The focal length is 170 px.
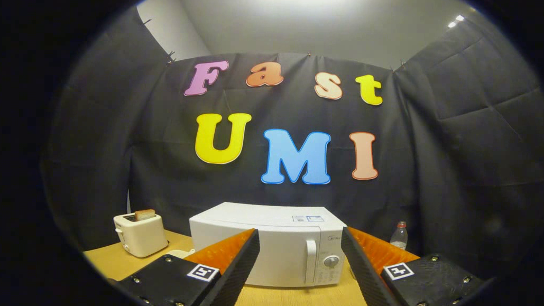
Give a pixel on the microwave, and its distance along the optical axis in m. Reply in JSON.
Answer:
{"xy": [272, 245], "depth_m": 0.341}

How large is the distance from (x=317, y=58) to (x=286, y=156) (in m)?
0.837

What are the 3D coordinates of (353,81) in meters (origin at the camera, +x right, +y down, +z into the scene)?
(0.525, -0.571, 0.978)

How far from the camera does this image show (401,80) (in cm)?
88.4

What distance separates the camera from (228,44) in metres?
1.938

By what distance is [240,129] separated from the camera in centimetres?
89.2

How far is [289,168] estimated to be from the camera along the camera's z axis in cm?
84.4

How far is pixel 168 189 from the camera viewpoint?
78.5 centimetres

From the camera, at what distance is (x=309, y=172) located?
838mm

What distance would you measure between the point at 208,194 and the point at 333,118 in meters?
0.807

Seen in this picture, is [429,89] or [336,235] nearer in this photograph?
[336,235]

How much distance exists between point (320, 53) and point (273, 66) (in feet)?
1.356

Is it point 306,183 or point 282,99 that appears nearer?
point 306,183

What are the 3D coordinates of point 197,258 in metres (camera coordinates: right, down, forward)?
(-0.057, 0.081, 0.090)

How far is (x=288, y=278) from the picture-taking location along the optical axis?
1.083ft

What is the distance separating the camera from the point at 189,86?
95.9 cm

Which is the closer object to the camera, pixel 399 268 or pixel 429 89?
pixel 399 268

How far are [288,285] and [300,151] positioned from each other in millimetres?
682
